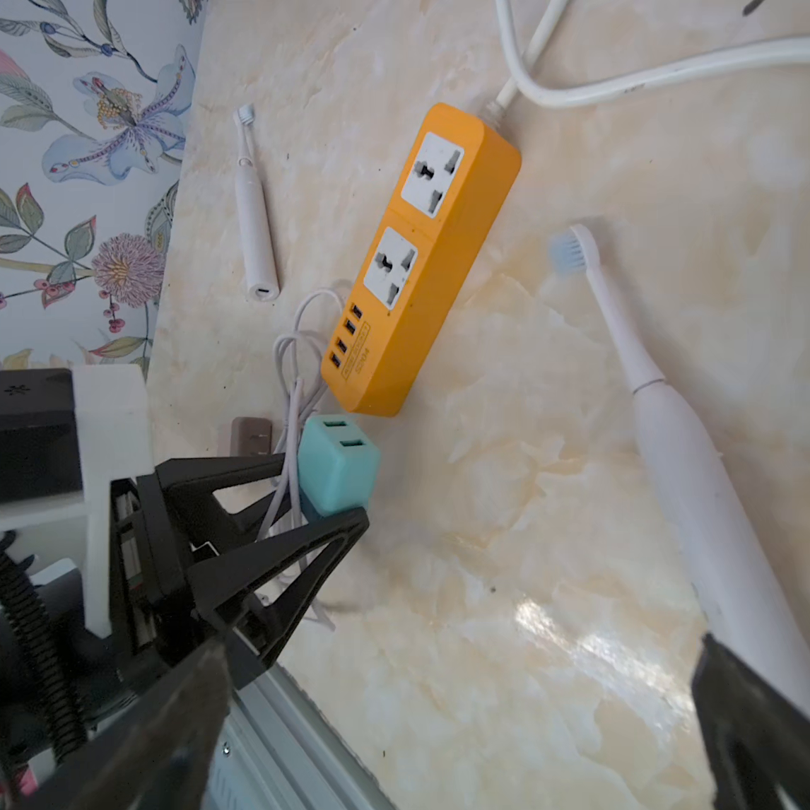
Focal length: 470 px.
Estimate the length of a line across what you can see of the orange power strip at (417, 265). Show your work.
True size ~ 5.1 cm
Opposite edges: (371, 246), (461, 285)
Size in pixels = sqrt((461 - 371)**2 + (285 - 246)**2) = 98 px
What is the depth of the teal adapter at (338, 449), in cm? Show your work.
True size ~ 4.4 cm
Opposite edges: (338, 415), (338, 512)
Size in pixels = 512 - 415 = 97 px
Distance = focal length * true size / size in pixels = 470 * 4.4 / 97 = 21.3 cm
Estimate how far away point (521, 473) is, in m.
0.224
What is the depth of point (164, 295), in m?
0.620
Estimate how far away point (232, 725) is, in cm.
38.8
